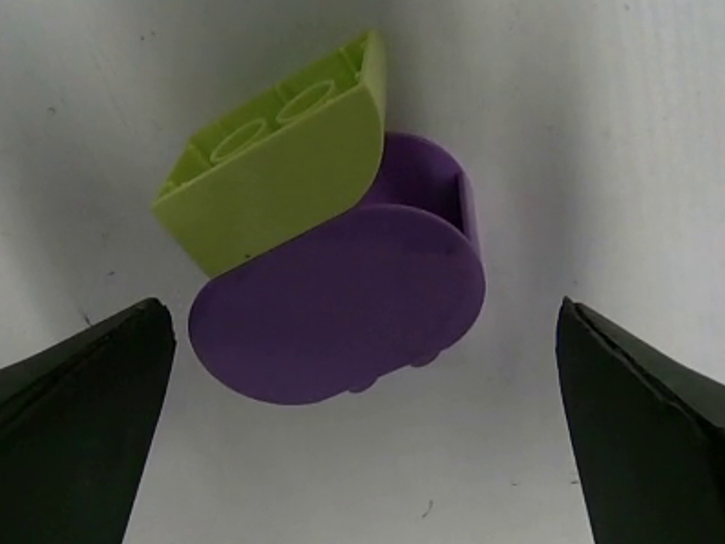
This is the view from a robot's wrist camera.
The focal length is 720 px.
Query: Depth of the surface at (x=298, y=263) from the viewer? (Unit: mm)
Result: about 137 millimetres
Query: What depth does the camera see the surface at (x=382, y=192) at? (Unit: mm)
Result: about 146 millimetres
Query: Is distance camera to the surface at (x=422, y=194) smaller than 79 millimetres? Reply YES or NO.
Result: NO
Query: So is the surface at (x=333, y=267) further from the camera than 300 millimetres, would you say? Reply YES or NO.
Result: NO
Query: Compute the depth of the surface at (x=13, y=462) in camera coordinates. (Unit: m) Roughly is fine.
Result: about 0.09 metres
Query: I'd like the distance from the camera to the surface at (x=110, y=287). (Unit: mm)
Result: about 185 millimetres
